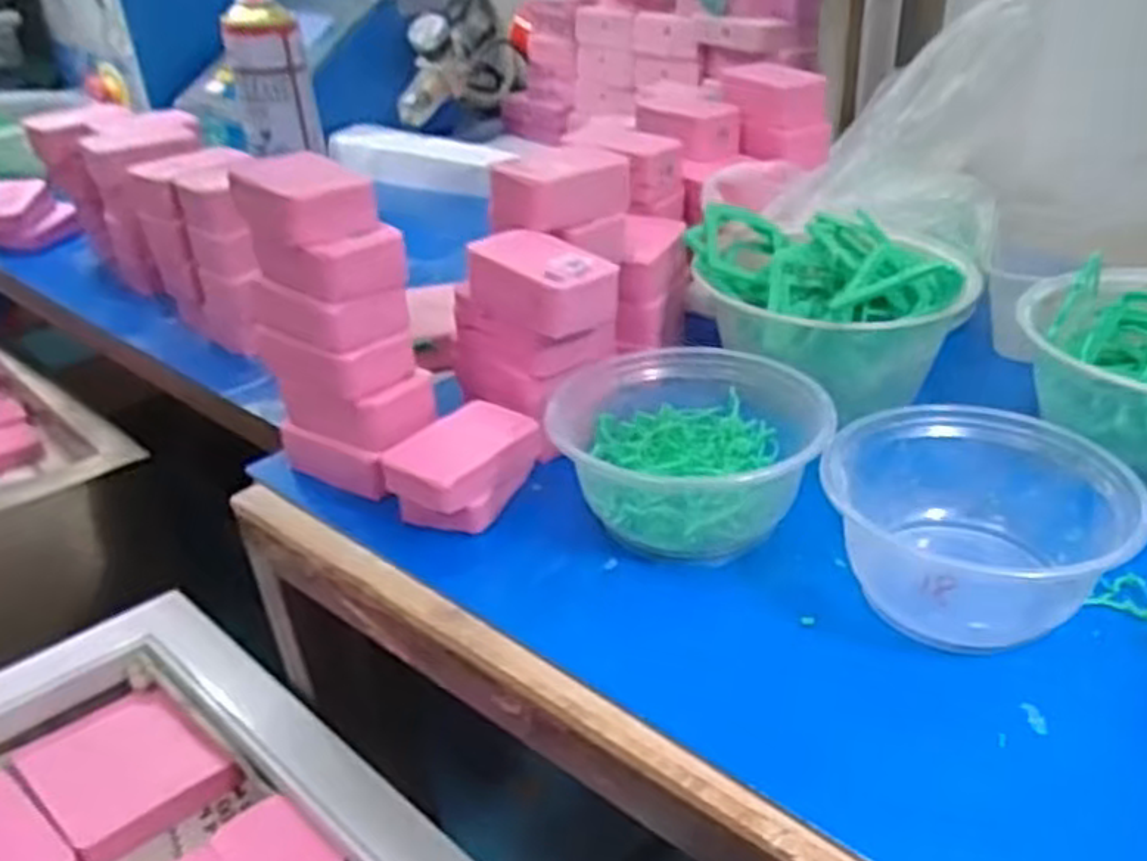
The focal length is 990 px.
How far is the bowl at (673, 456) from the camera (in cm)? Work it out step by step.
Edge pixels: (543, 423), (838, 423)
Actual size ~ 14.8 cm
Size in the image = 838 - 543 = 295 px
Distance = focal length * actual size / size in the image = 990 * 14.8 / 295 = 49.7 cm
